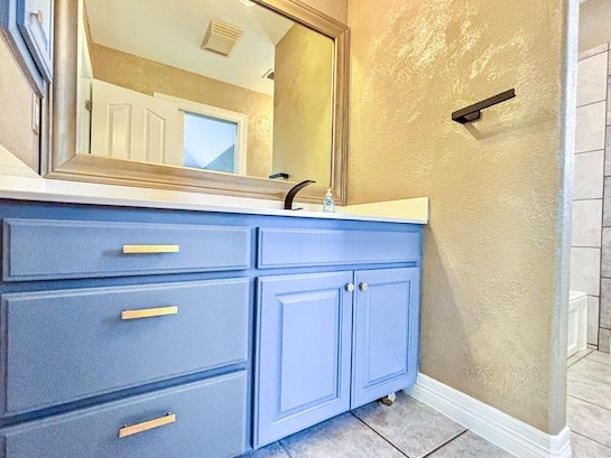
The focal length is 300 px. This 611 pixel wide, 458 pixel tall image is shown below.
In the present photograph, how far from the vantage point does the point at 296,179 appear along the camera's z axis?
5.29ft

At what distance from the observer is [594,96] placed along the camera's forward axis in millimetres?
2093

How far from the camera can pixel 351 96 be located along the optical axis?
5.76ft

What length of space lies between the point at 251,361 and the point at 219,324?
17 cm

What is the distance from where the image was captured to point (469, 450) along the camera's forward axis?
1.03m

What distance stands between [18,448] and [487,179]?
1534 millimetres

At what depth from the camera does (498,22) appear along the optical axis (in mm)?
1142

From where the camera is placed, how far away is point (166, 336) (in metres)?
0.73

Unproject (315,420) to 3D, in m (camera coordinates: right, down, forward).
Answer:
(0.03, 0.66, 1.00)

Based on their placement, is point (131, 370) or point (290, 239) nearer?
point (131, 370)

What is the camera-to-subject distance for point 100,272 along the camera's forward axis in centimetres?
66

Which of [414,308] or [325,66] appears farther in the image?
[325,66]

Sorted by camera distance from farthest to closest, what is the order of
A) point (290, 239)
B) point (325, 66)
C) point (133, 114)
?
point (325, 66)
point (133, 114)
point (290, 239)

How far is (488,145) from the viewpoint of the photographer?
115 centimetres

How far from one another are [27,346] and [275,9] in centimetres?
173

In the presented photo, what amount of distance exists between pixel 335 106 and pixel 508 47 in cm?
85

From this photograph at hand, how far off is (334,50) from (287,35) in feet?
1.00

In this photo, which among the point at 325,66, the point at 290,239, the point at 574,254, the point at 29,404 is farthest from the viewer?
the point at 574,254

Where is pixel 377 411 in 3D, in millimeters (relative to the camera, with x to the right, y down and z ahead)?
(299, 772, 1241)

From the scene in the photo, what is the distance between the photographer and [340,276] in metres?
1.07

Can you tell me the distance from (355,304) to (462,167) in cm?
70

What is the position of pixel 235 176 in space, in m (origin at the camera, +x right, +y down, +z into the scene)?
(-0.33, -0.25, 1.39)

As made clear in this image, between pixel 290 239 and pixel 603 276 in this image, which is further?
pixel 603 276
